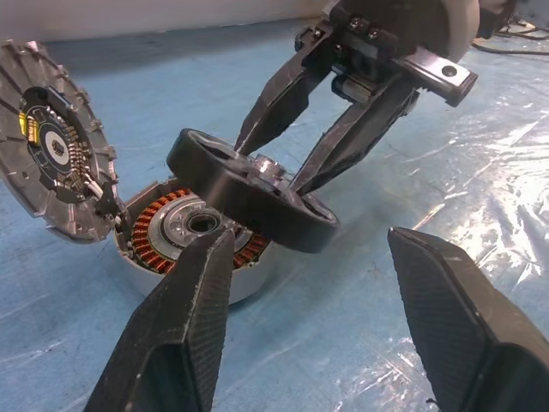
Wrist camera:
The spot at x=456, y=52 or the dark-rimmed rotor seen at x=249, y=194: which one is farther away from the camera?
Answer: the spot at x=456, y=52
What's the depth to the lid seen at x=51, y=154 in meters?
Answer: 0.140 m
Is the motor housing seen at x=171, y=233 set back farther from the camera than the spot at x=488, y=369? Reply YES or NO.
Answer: YES
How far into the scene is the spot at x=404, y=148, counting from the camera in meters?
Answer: 0.330 m
